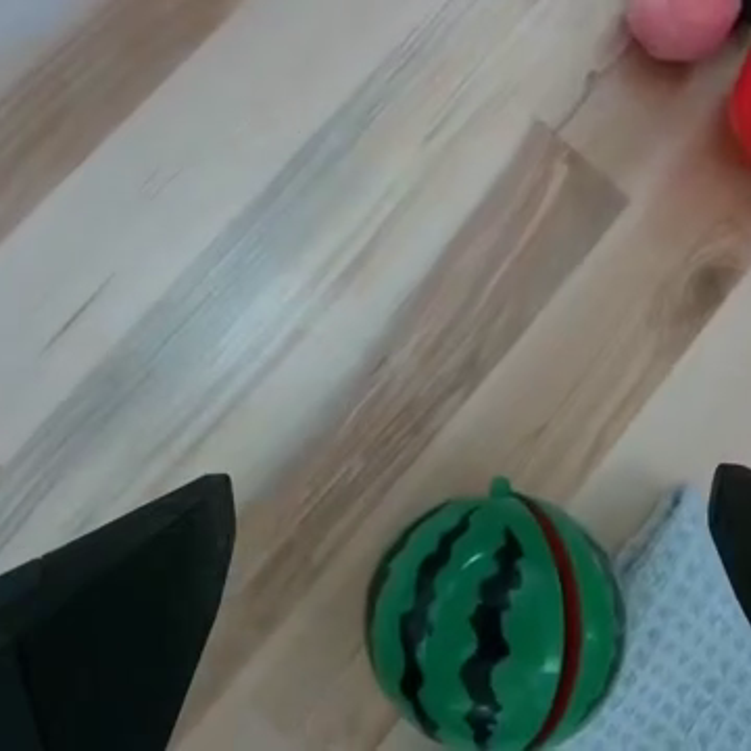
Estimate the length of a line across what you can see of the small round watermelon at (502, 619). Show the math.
Physical size ≈ 6.1 cm
Edges: (407, 715), (587, 535)
Size in the image = sqrt((587 - 407)^2 + (715 - 535)^2) = 255 px
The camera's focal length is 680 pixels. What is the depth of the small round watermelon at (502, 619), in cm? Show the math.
Depth = focal length * physical size / size in the image = 680 * 6.1 / 255 = 16.3 cm
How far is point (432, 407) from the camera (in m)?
0.21
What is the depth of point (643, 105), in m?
0.23
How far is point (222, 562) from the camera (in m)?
0.10
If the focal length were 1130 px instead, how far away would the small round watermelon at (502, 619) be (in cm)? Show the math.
Depth = focal length * physical size / size in the image = 1130 * 6.1 / 255 = 27.0 cm
